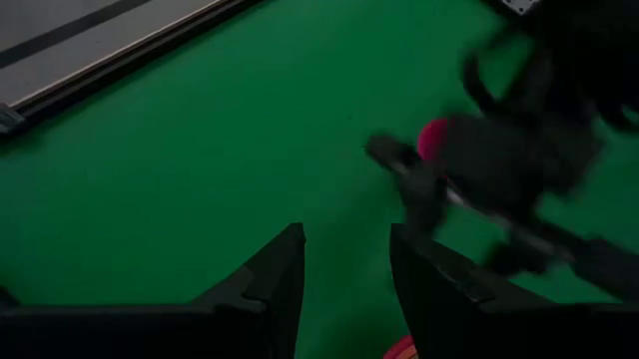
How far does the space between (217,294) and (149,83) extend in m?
0.427

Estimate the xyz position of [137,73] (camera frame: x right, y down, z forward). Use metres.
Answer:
(-0.236, -0.139, 0.409)

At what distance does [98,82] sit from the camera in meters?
0.382

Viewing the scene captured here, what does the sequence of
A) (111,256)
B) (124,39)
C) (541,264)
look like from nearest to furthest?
(541,264)
(111,256)
(124,39)

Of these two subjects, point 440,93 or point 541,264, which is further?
point 440,93

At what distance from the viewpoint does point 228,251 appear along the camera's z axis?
350 mm

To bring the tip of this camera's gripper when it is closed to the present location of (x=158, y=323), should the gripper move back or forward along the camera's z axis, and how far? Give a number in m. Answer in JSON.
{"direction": "back", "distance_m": 0.074}

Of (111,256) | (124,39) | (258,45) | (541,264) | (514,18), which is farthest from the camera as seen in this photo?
(514,18)

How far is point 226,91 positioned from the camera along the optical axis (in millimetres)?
432

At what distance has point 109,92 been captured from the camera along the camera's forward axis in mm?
389

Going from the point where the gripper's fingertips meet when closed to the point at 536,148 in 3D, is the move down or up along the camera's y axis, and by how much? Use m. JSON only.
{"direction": "up", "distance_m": 0.040}

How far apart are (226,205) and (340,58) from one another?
29.9cm

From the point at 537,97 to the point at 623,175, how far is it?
0.547 meters

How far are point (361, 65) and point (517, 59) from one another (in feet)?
1.138

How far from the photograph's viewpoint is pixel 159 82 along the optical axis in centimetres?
41.1

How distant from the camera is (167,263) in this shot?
33.0 centimetres

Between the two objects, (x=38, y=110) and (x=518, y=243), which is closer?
(x=518, y=243)

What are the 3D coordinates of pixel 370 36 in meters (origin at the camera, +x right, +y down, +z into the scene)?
(0.084, -0.250, 0.551)

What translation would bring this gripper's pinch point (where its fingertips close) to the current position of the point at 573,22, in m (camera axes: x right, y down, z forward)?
(0.121, -0.103, 0.057)

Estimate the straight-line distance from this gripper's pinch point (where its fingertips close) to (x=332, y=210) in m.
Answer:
0.291

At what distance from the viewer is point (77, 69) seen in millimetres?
381

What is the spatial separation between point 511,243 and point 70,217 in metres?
0.394

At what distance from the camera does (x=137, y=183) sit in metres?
0.354

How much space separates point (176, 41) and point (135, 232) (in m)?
0.265

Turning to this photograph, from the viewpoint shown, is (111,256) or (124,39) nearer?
(111,256)

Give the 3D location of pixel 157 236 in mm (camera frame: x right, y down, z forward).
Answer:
(-173, 57, 338)

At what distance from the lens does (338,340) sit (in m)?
0.341
